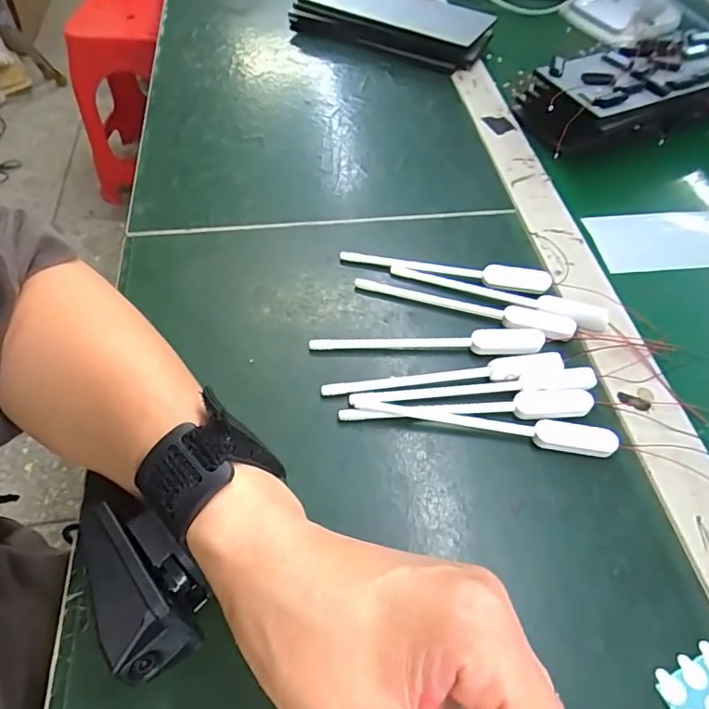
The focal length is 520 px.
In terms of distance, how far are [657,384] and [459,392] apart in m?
0.124

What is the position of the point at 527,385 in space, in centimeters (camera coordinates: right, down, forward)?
(10.2, 1.8, 30.5)

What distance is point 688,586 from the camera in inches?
9.90

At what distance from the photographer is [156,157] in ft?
1.420

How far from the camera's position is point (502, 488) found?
27.9 cm

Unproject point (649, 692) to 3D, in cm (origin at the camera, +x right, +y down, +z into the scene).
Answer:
(12.9, 14.8, 22.6)

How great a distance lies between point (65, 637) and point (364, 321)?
0.749 feet

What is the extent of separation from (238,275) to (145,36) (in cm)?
120.6

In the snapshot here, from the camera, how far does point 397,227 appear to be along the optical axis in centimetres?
39.6

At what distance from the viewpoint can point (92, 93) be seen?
1278 millimetres

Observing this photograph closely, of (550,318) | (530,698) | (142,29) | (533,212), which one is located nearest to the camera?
(530,698)

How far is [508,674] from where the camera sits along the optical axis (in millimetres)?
134

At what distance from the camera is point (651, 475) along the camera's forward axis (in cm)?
28.6

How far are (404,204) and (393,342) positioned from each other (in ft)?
0.453

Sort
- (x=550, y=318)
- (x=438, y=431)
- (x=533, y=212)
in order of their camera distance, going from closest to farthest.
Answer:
1. (x=438, y=431)
2. (x=550, y=318)
3. (x=533, y=212)

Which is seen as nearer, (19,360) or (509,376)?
(19,360)

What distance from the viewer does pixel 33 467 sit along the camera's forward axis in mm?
1009

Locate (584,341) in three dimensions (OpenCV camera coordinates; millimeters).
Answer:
(146, -8, 329)

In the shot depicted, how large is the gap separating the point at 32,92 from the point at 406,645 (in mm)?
2192

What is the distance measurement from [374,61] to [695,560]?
0.524 metres

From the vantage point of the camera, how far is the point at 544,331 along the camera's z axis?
1.080ft

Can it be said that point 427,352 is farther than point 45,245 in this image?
Yes

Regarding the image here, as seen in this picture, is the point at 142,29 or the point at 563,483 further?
the point at 142,29
